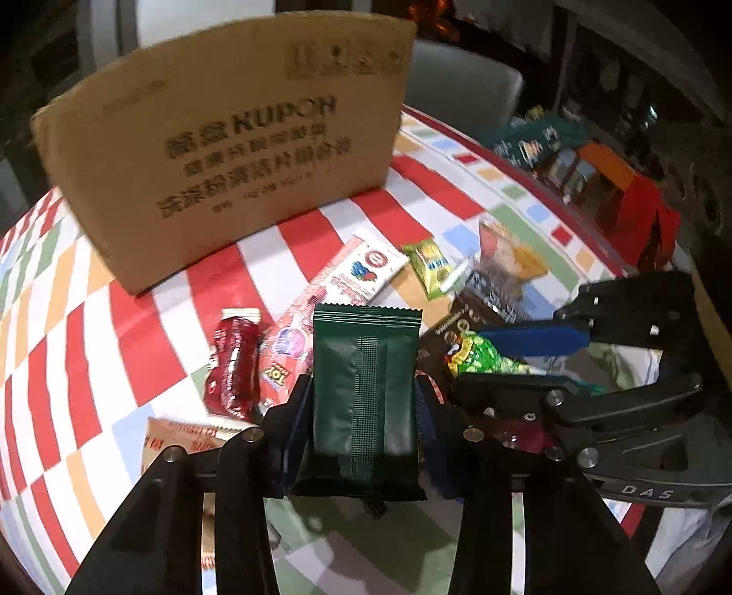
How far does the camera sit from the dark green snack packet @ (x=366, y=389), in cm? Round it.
The dark green snack packet @ (x=366, y=389) sits about 11 centimetres away.
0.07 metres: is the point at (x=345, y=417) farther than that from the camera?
yes
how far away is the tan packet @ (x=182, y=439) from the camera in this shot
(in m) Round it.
I'd estimate 0.10 metres.
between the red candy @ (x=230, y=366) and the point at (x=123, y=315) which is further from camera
The point at (x=123, y=315) is more distant.
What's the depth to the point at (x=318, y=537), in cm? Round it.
Somewhere near 10 centimetres.
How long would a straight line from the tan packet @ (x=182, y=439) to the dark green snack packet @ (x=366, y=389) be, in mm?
Looks like 89 millimetres.
